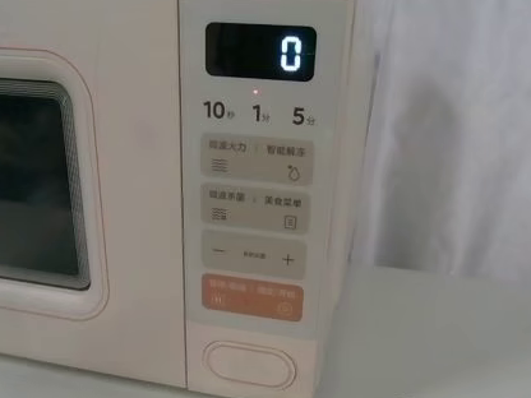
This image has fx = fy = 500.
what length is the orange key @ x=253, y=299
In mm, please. ~59mm
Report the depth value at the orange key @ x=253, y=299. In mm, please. ~285mm
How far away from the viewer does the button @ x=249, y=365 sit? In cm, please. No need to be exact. ~30cm
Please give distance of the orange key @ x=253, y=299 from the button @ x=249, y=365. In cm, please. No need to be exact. ~5cm
